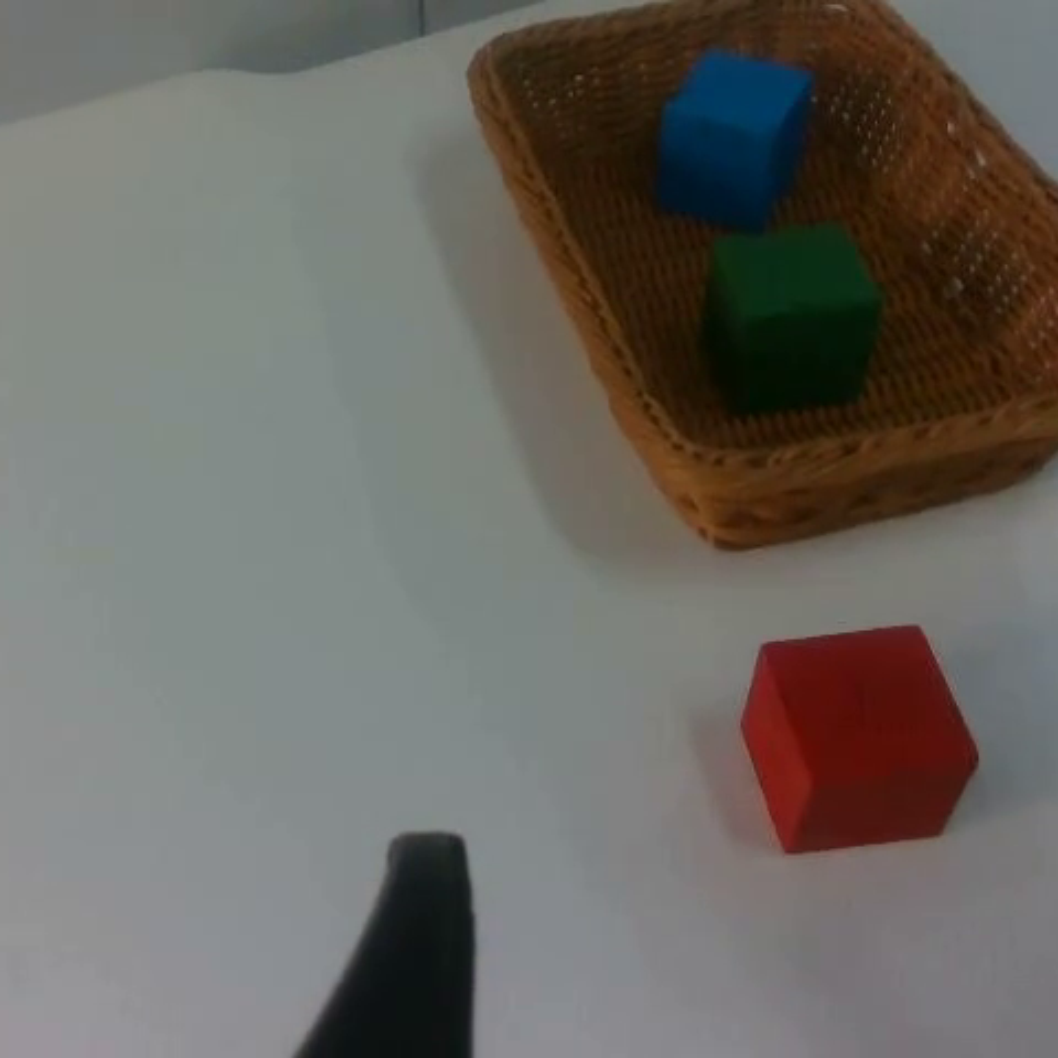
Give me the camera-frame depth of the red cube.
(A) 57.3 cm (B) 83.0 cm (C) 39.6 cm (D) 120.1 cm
C

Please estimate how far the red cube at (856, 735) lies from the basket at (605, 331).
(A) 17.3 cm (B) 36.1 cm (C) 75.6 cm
A

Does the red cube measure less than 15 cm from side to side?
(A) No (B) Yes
B

